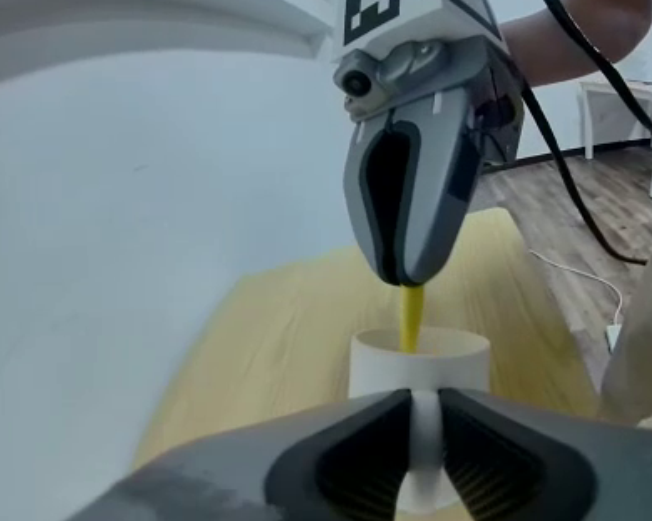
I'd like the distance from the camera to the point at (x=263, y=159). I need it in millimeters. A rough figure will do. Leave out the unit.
803

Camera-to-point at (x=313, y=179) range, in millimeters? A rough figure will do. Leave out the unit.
1068

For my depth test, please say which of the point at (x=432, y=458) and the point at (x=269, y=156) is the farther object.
point at (x=269, y=156)

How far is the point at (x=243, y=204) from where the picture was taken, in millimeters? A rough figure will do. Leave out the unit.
704

